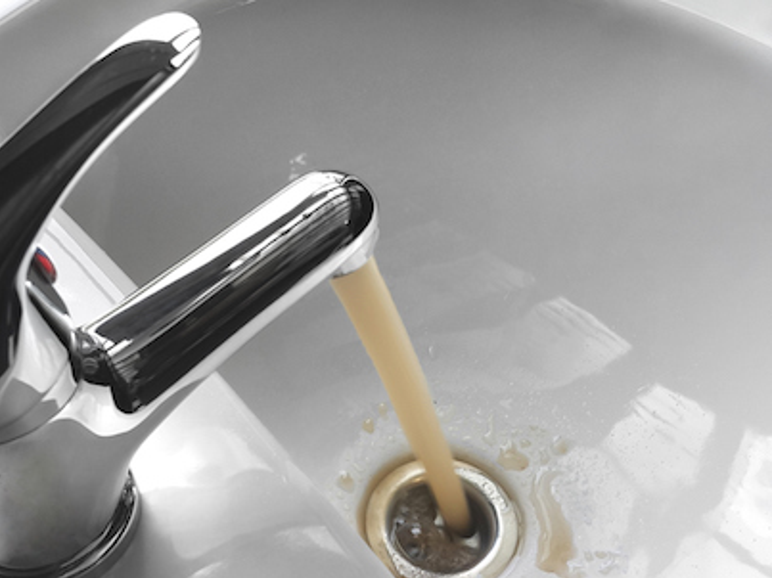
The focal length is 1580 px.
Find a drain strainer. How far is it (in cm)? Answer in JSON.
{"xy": [430, 536], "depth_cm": 60.3}
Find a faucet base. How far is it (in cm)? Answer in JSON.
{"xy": [43, 577], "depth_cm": 43.8}
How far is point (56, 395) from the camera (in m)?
0.39
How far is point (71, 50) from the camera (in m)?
0.60
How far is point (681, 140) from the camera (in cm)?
61.5
